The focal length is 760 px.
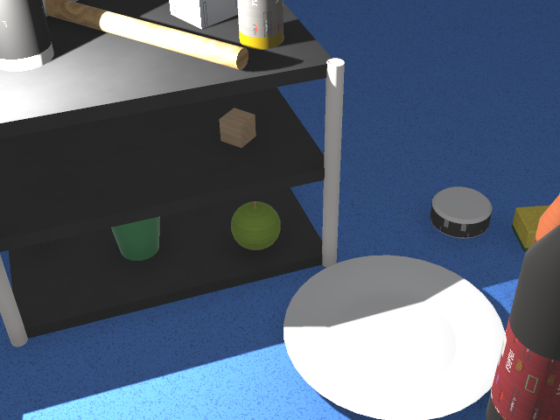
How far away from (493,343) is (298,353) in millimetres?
234

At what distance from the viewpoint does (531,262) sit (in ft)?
2.265

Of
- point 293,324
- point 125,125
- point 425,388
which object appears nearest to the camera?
point 425,388

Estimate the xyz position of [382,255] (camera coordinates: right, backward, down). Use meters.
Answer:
(0.140, -1.030, 0.062)

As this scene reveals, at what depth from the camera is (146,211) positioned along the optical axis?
894 millimetres

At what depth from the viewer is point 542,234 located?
88.6 centimetres

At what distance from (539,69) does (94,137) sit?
0.898m

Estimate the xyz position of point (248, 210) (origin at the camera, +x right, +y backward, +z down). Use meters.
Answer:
(-0.043, -1.016, 0.001)

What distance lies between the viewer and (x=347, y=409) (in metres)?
0.835

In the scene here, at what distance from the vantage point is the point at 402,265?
1.019m

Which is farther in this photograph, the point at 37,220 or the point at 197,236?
the point at 197,236

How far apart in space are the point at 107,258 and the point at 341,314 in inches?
12.98

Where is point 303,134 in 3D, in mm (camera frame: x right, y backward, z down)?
(31, -1007, -101)

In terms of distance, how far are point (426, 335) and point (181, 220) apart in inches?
15.26

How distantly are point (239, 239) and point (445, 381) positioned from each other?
0.325 metres

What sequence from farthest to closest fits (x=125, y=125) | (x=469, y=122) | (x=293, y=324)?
(x=469, y=122) > (x=125, y=125) > (x=293, y=324)

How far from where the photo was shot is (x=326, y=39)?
5.202ft

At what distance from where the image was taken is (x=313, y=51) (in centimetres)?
88.0

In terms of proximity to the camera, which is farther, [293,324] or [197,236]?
[197,236]

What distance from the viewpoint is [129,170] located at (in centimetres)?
95.0

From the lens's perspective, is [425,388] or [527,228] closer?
[425,388]

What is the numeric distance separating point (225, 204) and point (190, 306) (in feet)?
0.645

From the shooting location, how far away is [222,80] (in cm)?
83.0
